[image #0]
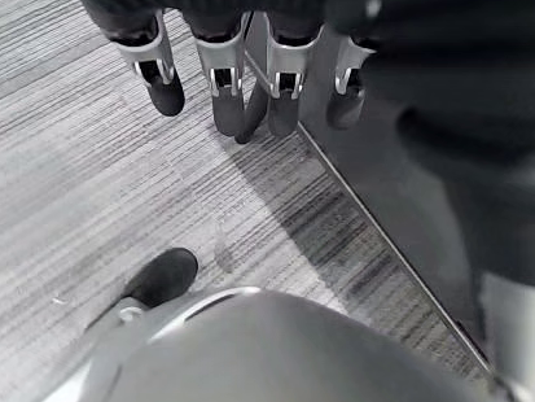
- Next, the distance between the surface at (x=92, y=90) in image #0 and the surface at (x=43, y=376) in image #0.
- 39.6 cm.
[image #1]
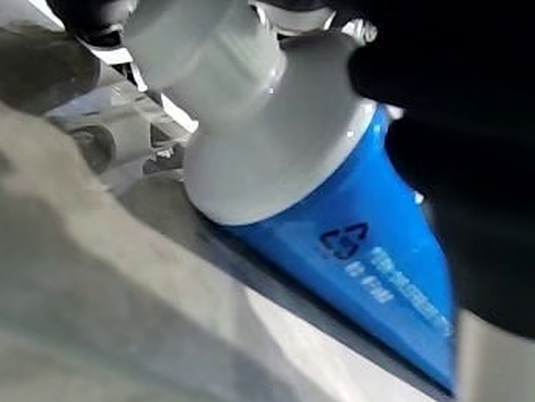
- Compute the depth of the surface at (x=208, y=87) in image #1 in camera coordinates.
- 9.8 cm.
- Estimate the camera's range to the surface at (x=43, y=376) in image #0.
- 52.8 cm.
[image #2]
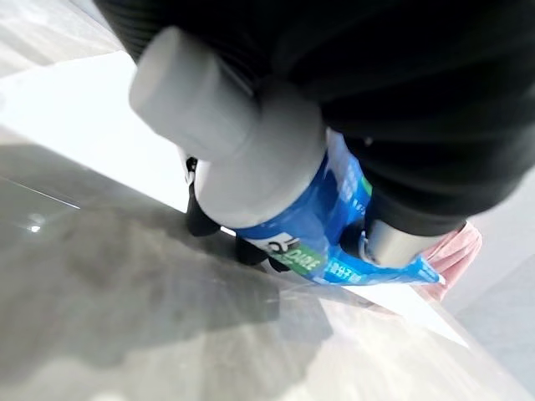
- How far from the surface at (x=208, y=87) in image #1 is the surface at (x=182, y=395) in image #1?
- 7.8 cm.
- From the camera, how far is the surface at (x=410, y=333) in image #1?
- 17.7 cm.
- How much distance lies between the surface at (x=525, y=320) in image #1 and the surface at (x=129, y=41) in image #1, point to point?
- 8.3 cm.
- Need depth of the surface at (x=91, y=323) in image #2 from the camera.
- 8.7 cm.
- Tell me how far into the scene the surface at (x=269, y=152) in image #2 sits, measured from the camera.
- 7.0 cm.
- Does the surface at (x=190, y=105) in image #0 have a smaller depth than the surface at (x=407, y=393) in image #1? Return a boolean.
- False
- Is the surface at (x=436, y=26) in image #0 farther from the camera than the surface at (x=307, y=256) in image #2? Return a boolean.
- False
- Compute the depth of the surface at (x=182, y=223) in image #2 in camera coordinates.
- 14.3 cm.
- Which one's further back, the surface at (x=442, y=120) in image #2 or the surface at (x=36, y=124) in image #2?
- The surface at (x=36, y=124) in image #2.
